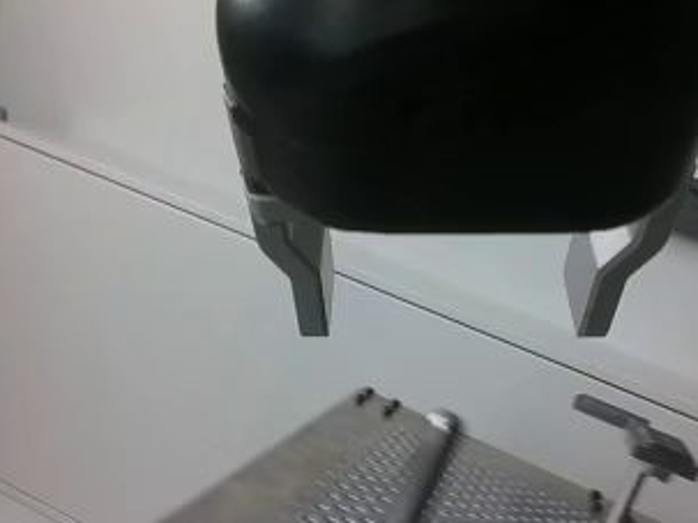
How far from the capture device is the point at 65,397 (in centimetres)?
140.3

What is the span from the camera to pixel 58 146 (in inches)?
55.12

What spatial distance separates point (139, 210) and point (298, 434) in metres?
0.875

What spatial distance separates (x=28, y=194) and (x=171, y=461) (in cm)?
58.2

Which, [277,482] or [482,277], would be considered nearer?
[277,482]

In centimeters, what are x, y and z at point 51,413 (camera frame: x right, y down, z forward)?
(-58.0, 29.9, 141.6)

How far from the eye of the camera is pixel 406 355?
1168 millimetres

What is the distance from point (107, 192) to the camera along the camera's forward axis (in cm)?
135.0

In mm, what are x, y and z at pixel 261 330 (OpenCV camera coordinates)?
(-155, 123, 1257)

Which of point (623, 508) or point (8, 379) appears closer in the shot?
point (623, 508)

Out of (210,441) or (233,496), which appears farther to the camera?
(210,441)

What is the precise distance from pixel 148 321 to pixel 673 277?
38.48 inches

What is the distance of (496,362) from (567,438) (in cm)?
16.4

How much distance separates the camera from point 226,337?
128.1cm

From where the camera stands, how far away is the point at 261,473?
1.560ft

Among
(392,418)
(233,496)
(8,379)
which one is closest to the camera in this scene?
(233,496)

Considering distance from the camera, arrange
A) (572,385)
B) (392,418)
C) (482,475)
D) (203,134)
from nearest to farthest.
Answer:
(482,475), (392,418), (572,385), (203,134)

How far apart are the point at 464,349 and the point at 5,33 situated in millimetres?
1326

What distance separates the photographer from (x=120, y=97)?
1.629 meters

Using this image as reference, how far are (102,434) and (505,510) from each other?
1.033m

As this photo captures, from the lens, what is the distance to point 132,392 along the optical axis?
1353 mm

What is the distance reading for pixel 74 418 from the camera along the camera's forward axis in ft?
4.589

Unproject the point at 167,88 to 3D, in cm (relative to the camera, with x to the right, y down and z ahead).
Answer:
(-39.6, -37.8, 158.9)
